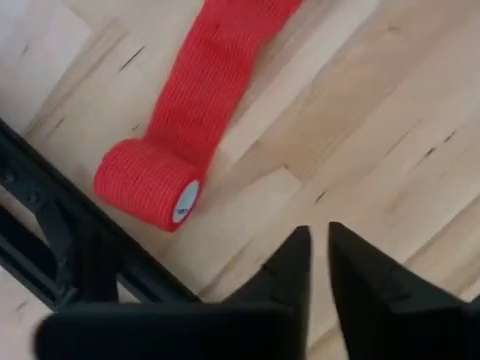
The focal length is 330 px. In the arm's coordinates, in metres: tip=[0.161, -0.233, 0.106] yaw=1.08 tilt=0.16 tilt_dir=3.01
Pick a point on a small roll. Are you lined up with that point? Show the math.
Small roll: pixel (144, 185)
Where the gripper would land: (311, 178)
Offset right in the image ≈ -0.097 m
Offset up in the image ≈ 0.003 m
Image right, in the arm's axes = (cos(yaw), sin(yaw)) = (cos(1.08), sin(1.08)) = (0.471, 0.882)
Image up, in the arm's axes = (-sin(yaw), cos(yaw)) = (-0.882, 0.471)
Move = offset right * image right + offset up * image up = -0.097 * (0.471, 0.882) + 0.003 * (-0.882, 0.471) = (-0.048, -0.084) m
Target = tip + move = (0.161, -0.233) + (-0.048, -0.084) = (0.113, -0.317) m
Distance to move = sqrt((-0.048)^2 + (-0.084)^2) = 0.097 m
Lined up (within 0.02 m)? 0.097 >= 0.02, so no
